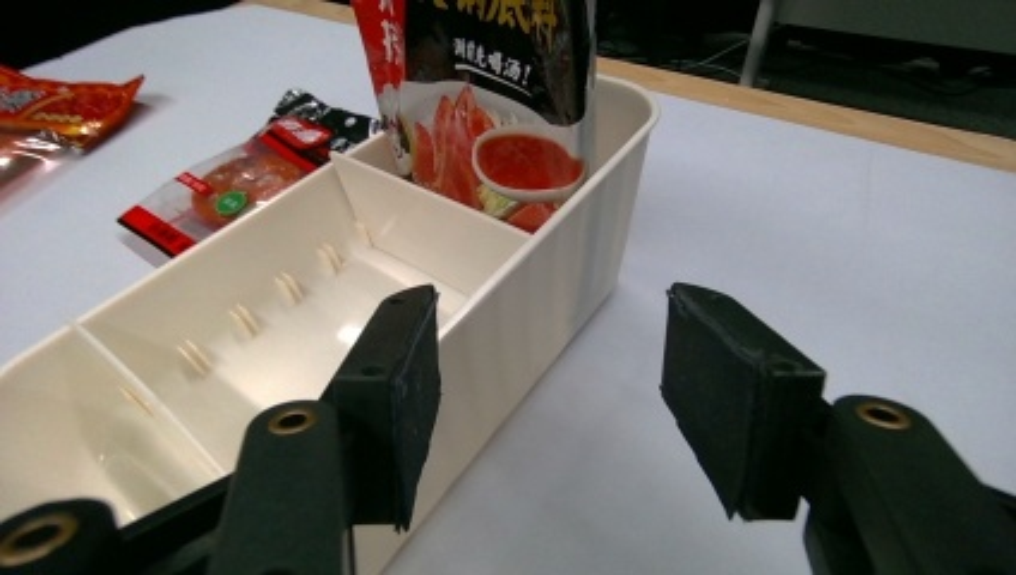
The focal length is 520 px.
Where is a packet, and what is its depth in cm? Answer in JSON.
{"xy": [238, 178], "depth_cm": 30.3}
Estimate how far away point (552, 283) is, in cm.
17.3
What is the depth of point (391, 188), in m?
0.23
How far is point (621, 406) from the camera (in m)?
0.21
